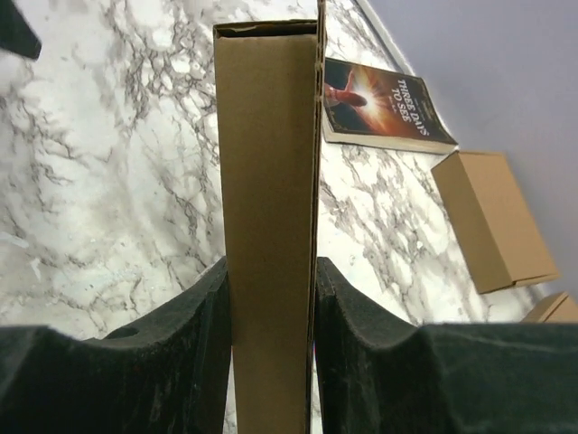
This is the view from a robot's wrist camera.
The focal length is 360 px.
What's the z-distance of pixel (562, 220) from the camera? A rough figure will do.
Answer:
466 mm.
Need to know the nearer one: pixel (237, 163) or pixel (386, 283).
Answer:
Going with pixel (237, 163).
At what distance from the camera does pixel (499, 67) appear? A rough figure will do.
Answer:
Maybe 485 mm.
